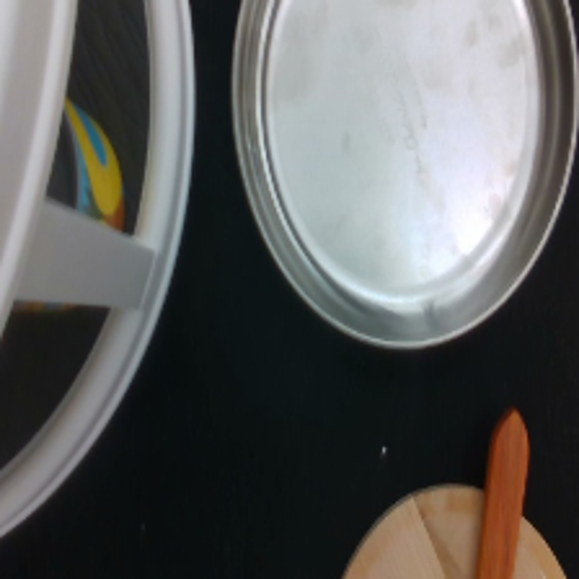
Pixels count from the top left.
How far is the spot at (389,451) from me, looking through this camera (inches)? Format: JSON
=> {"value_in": 12.4}
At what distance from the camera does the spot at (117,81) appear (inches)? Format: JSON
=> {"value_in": 12.3}
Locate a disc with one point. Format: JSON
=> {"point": [425, 544]}
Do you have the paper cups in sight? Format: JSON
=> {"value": false}
